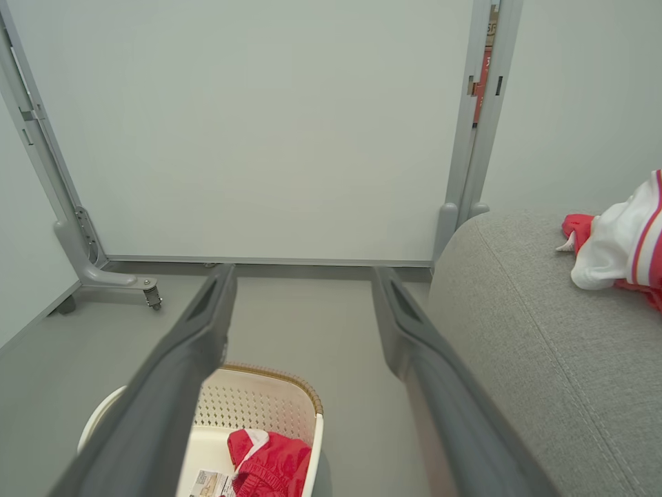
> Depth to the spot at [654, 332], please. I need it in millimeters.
292 mm, roughly.
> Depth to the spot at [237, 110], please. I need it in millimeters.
726 mm, roughly.
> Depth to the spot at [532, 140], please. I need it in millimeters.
737 mm, roughly.
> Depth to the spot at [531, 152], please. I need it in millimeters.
748 mm, roughly.
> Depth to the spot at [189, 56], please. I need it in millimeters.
674 mm, roughly.
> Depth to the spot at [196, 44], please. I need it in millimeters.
662 mm, roughly.
